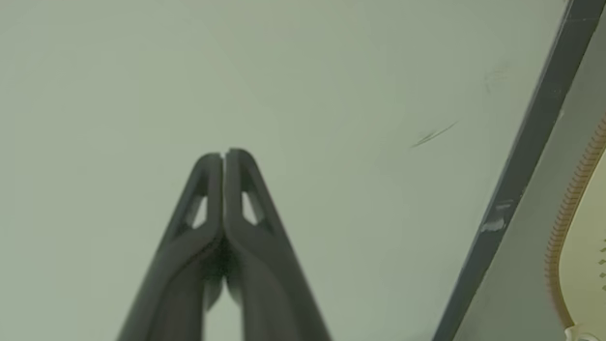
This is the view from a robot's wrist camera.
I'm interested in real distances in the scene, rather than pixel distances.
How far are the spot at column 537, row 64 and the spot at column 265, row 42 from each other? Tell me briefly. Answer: 0.335 meters or so.
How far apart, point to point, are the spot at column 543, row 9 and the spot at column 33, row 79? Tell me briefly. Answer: That's roughly 0.535 meters.
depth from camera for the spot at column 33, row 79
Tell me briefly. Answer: 0.399 meters or so.
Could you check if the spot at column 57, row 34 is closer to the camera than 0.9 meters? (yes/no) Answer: yes
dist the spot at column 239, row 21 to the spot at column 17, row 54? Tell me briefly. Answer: It's about 0.207 meters.
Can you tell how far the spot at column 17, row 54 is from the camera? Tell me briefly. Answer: I'd estimate 0.381 meters.
